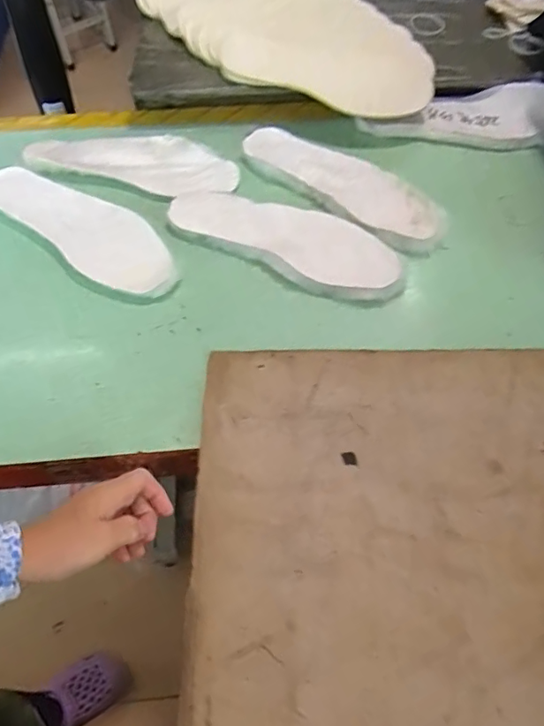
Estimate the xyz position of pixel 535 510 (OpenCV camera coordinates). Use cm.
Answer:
(23.4, 13.1, 46.7)

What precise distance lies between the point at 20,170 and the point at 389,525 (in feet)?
1.980

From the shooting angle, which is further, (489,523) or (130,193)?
(130,193)

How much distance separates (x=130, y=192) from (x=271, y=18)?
373 mm

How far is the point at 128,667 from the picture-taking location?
101.9 centimetres

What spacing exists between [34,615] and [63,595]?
0.201 feet

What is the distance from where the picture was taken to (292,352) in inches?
21.71

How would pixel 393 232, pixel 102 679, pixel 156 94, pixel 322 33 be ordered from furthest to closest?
pixel 102 679
pixel 322 33
pixel 156 94
pixel 393 232

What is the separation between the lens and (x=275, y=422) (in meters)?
0.506

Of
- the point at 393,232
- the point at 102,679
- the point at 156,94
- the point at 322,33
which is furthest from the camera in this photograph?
the point at 102,679

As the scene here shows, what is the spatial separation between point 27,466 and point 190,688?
247 mm

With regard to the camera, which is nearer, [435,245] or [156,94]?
[435,245]

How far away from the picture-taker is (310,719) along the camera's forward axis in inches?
15.37

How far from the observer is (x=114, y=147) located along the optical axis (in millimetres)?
700

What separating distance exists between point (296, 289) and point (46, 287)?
283 millimetres

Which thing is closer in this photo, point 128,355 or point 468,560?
point 468,560

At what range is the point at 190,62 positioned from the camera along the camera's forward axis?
2.450 ft

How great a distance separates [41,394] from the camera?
0.536 meters

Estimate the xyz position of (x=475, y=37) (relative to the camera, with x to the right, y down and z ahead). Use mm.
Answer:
(304, -486, 788)

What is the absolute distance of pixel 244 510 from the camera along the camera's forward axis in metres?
0.465

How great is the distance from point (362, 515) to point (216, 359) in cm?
21.4

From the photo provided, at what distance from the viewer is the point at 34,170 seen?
671 mm

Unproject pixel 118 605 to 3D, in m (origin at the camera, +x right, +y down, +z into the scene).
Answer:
(-0.317, 0.502, 1.088)
